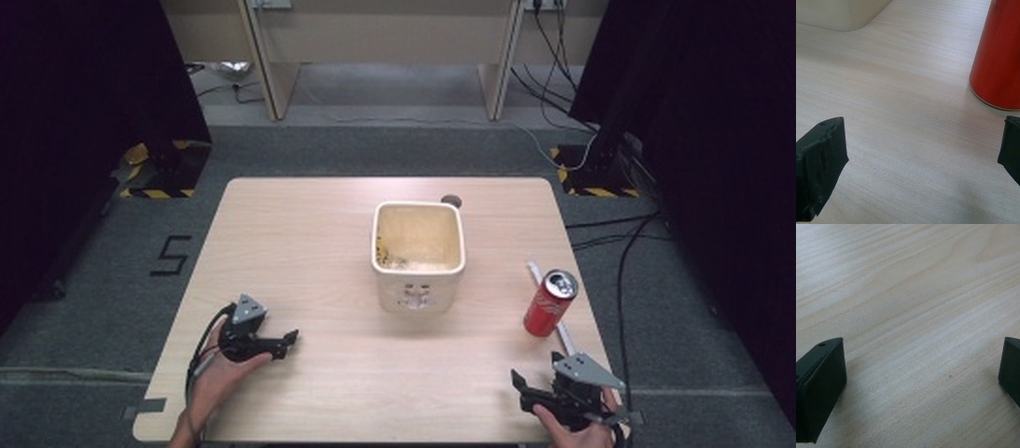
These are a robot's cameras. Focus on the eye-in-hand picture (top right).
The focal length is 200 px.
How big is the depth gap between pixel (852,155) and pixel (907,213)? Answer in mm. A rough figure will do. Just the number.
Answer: 22
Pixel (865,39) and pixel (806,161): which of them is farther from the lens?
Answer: pixel (865,39)
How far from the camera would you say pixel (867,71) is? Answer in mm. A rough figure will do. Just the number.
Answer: 189
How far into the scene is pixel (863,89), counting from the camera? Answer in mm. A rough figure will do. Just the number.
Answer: 175
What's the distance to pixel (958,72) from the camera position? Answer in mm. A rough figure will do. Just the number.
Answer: 187
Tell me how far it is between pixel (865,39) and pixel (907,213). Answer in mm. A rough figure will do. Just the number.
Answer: 177
